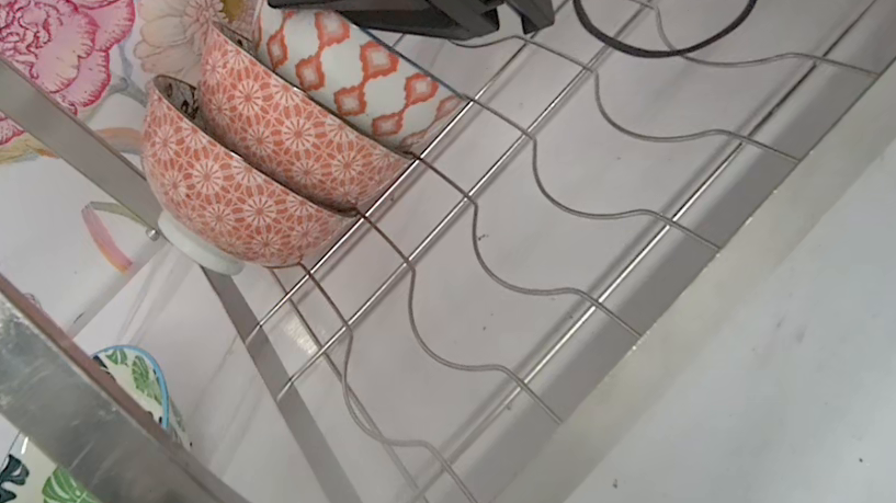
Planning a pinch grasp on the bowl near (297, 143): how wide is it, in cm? Approximately 3.8 cm
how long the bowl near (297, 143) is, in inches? Approximately 3.7 in
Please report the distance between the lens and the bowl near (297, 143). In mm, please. Approximately 314 mm
